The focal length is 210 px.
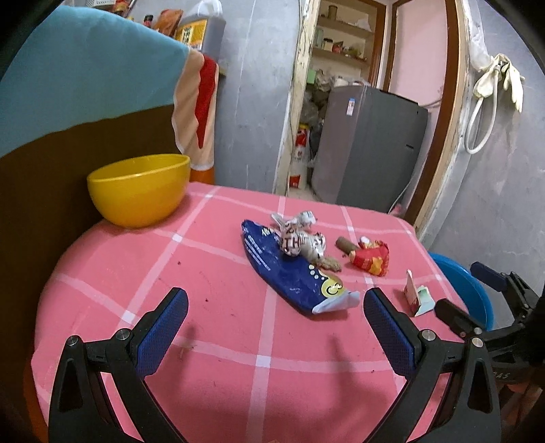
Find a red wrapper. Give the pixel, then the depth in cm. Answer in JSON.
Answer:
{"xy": [370, 259], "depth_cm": 20.9}

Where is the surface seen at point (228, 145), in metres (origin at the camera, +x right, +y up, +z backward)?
(-0.148, 0.276, -0.638)

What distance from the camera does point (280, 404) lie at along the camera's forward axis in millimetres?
96

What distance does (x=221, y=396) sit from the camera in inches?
3.72

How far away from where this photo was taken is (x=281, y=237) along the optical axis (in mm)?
201

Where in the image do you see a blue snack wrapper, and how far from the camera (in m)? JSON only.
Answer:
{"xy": [290, 273], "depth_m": 0.188}

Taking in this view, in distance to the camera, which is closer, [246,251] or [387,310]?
[387,310]

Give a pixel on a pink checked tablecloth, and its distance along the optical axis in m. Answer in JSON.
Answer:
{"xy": [218, 334], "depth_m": 0.133}

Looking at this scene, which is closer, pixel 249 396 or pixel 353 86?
pixel 249 396

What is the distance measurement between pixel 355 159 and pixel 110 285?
1142 mm

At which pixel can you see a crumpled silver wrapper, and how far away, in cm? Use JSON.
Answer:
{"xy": [301, 239], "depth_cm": 19.8}

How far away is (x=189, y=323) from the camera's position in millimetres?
135

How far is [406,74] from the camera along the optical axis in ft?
3.326

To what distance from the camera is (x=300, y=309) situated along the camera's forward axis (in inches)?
6.59

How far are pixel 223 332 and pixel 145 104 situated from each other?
307 mm

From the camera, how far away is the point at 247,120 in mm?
595

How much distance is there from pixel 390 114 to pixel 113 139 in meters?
1.189

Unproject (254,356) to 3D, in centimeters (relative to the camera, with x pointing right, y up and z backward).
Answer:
(-1.3, -8.7, -12.4)

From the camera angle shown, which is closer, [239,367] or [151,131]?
[239,367]

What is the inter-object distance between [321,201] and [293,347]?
1.309 meters

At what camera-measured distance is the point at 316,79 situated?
1.395 m

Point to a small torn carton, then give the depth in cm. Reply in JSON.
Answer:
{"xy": [417, 296], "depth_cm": 15.7}

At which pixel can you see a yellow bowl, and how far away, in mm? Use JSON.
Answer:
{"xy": [140, 187], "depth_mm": 169}
